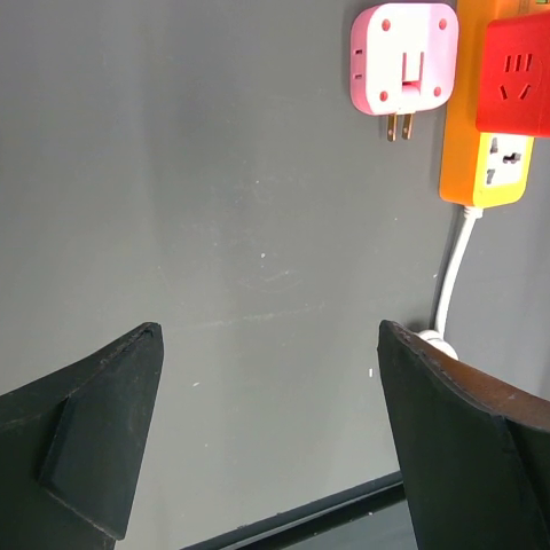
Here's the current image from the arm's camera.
To tow the yellow adapter at pixel (485,166) closer to the centre of the photo, which side of it should the rope be tied to, left or right?

Left.

From the camera's view, if a tape measure were pulled out from the pink adapter at pixel (403,42) to reach the gripper, which way would it extend, left or right?

Left.

